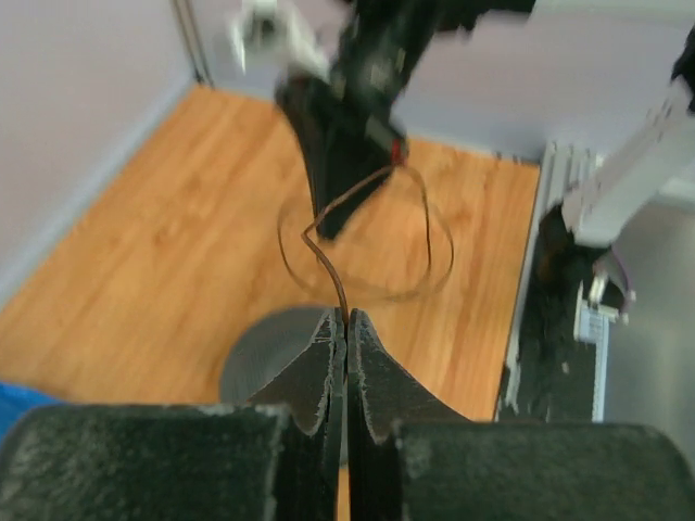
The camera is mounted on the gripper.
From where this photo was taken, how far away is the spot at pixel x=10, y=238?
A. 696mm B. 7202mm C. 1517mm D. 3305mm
A.
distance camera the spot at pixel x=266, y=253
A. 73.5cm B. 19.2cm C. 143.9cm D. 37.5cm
A.
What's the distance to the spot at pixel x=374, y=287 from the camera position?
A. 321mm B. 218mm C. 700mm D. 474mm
C.
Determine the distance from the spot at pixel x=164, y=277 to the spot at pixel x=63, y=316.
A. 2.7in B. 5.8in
B.
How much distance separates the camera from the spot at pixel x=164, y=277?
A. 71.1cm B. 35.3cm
A.
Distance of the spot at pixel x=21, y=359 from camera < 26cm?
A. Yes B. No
B.
